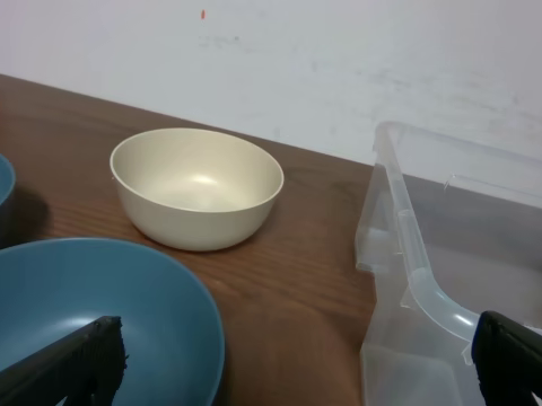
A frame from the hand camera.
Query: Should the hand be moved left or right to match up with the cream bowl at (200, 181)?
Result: left
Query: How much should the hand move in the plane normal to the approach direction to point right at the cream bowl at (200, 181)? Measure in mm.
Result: left by 109 / down by 96
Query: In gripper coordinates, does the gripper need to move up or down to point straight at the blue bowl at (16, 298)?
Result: down
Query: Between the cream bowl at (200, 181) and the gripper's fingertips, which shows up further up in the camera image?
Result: the cream bowl at (200, 181)
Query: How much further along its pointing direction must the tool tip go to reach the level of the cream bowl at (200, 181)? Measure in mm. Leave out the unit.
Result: 334
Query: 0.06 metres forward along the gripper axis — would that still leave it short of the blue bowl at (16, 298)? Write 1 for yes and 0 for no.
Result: 1
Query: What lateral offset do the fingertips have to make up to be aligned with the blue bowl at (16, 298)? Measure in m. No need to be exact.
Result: left by 0.18
